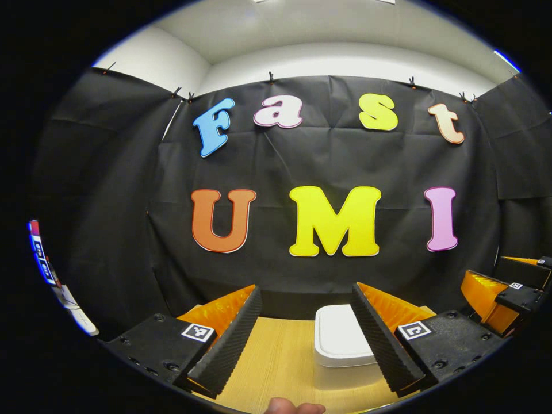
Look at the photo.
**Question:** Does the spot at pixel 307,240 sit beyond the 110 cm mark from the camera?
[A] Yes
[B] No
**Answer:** B

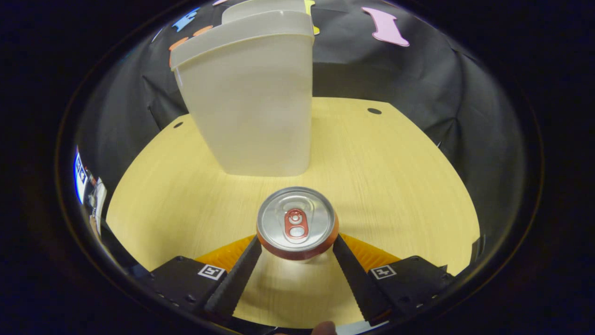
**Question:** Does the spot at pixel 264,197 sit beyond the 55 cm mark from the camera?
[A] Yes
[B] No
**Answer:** B

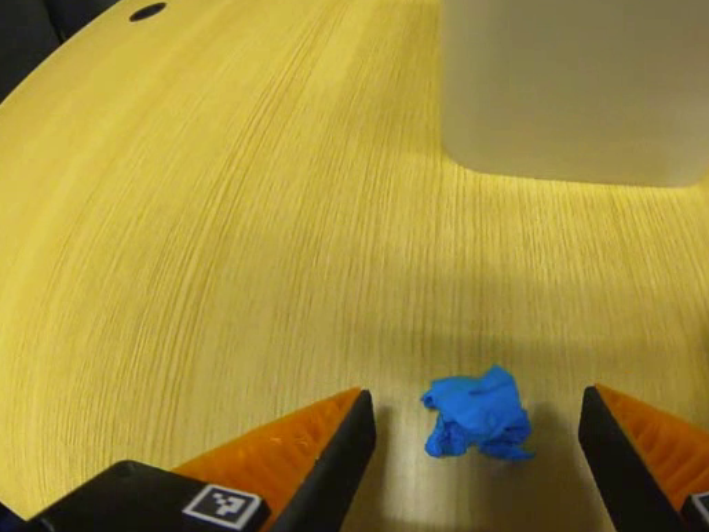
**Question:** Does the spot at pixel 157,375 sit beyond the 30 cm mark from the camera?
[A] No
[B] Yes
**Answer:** A

